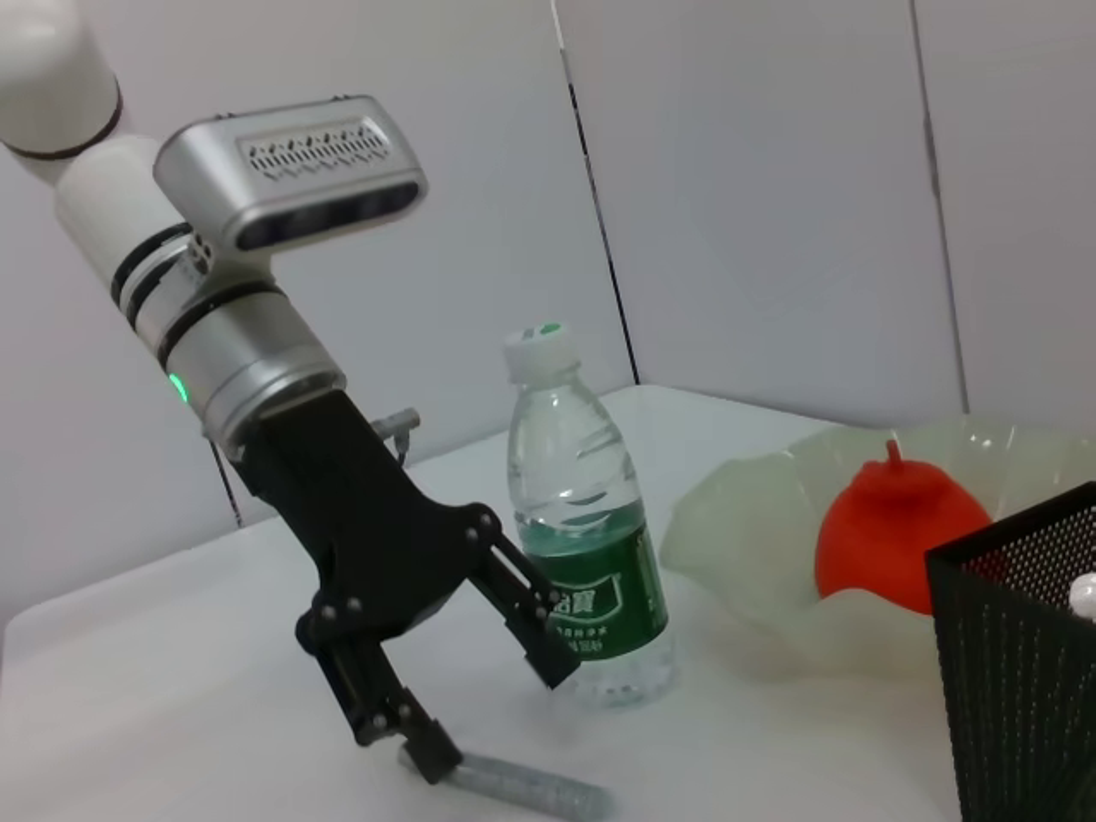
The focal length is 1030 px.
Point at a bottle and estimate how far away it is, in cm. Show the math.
Pixel: (576, 497)
Endpoints: (533, 330), (627, 703)
Apparent size = sqrt((627 - 533)^2 + (703 - 330)^2) = 385 px
Actual size: about 17.8 cm
Depth = focal length * actual size / apparent size = 1030 * 17.8 / 385 = 47.6 cm
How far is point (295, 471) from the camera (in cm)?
39.3
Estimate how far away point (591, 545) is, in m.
0.457
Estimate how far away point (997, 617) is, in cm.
29.8
